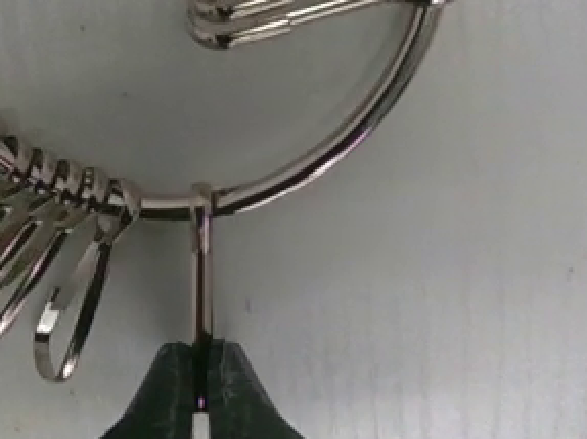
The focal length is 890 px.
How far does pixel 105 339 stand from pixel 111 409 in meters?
0.015

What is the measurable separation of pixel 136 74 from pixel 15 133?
2.3 cm

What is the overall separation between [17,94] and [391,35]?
0.196ft

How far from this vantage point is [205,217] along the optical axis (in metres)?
0.144

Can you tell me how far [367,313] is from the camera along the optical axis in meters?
0.154

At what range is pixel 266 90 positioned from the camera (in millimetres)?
140

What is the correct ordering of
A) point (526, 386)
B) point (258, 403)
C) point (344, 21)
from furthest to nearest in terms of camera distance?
point (526, 386) > point (344, 21) > point (258, 403)

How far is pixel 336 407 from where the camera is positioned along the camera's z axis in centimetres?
16.1

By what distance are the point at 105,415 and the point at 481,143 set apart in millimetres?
83

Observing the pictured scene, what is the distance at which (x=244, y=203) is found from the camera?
14.4cm

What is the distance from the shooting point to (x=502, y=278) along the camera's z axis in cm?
15.1

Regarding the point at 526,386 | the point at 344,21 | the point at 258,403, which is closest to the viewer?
the point at 258,403

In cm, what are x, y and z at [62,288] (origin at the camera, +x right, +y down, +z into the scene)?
(-4.0, 1.2, 14.7)

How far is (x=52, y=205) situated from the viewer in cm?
14.3

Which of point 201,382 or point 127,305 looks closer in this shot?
point 201,382

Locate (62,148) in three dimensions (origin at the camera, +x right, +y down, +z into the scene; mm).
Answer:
(-38, -12, 143)

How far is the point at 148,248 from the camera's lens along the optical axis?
149 millimetres

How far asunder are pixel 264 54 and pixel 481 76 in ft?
0.109

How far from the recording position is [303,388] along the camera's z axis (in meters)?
0.159

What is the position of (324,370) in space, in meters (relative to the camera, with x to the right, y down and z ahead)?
(0.005, 0.027, 0.158)

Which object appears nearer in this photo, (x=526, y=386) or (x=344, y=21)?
(x=344, y=21)

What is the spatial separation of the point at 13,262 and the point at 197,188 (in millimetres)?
33

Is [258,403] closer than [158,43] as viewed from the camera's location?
Yes
